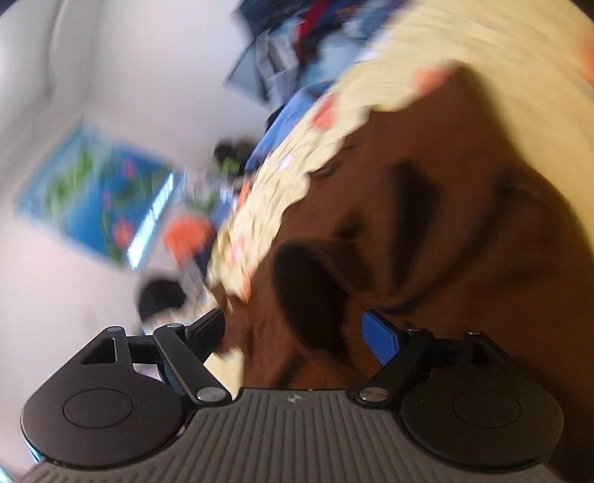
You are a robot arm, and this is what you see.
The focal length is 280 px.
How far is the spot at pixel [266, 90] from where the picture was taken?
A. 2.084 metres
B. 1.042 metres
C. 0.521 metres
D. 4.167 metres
A
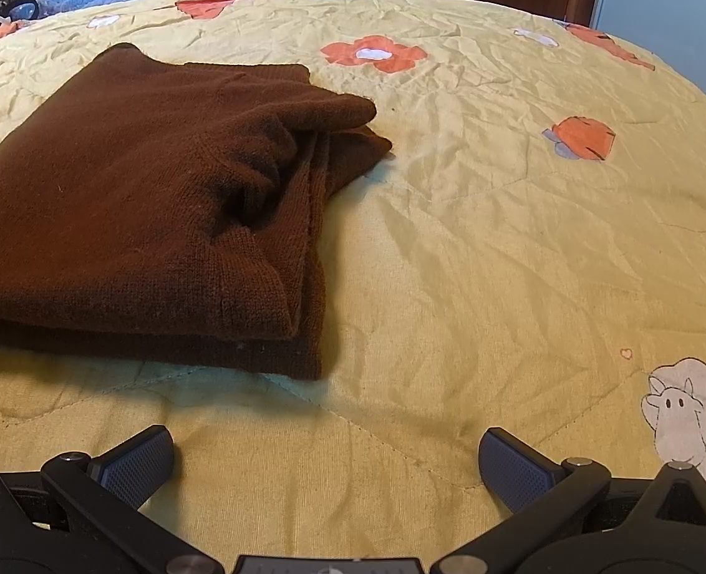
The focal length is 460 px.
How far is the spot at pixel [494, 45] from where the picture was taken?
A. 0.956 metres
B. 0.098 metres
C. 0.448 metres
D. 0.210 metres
C
